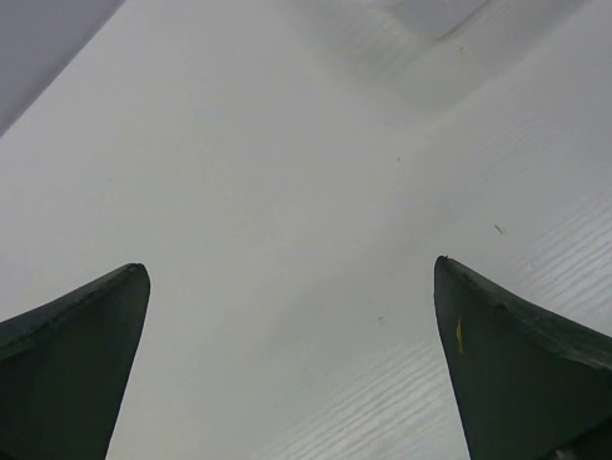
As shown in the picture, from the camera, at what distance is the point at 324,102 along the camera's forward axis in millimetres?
376

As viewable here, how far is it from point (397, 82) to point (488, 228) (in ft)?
0.412

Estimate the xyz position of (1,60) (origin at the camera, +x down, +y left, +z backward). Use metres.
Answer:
(-0.188, 0.338, -0.537)

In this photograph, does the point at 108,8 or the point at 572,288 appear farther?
the point at 108,8

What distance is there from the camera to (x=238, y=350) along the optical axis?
36.1 cm

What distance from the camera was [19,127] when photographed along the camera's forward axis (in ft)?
1.948

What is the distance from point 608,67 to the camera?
0.280 meters

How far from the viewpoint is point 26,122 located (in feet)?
1.926

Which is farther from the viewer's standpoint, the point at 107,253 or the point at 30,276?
the point at 30,276

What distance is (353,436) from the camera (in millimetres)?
305

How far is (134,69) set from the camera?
19.91 inches

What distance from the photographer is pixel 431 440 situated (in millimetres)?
283

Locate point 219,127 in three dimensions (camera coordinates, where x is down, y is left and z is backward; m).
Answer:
(-0.089, 0.075, -0.425)

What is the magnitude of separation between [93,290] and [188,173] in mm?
323

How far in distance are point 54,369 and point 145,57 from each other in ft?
1.538

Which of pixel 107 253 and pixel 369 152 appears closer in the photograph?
pixel 369 152

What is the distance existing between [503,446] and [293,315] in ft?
0.823

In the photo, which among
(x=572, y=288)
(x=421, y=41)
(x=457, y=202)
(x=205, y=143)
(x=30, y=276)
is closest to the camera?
(x=572, y=288)

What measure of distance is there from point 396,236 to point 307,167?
90 millimetres

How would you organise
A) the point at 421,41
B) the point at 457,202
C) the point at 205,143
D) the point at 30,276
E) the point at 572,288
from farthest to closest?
1. the point at 30,276
2. the point at 205,143
3. the point at 421,41
4. the point at 457,202
5. the point at 572,288

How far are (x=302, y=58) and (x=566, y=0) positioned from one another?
192mm

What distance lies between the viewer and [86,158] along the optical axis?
50.9cm

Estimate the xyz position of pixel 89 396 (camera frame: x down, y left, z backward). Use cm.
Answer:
(3.7, 4.8, -11.0)
